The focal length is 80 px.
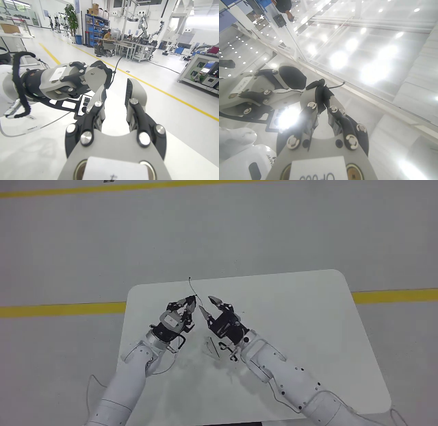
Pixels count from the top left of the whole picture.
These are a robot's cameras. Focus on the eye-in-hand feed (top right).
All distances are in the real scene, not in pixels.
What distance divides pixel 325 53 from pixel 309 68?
228.2cm

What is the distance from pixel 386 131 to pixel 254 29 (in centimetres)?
1526.8

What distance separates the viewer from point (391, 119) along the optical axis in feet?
18.403

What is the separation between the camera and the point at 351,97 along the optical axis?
6.287 m

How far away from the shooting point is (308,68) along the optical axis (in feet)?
25.661

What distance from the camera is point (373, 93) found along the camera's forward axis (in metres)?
5.332

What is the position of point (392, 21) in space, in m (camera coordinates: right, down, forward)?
(5.598, -5.586, 6.238)

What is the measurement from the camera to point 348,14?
8.064 m

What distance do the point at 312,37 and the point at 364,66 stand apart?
6588mm

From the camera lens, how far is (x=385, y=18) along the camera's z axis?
21.845ft

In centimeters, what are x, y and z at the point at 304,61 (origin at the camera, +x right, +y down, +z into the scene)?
(-210.5, -296.7, 799.5)

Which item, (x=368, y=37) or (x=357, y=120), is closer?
(x=357, y=120)

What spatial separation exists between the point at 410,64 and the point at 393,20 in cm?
409.0

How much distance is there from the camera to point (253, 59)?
296.91 inches

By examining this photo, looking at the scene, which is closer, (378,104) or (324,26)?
(378,104)

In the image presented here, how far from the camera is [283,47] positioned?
25.978ft

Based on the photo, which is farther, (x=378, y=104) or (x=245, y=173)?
(x=378, y=104)
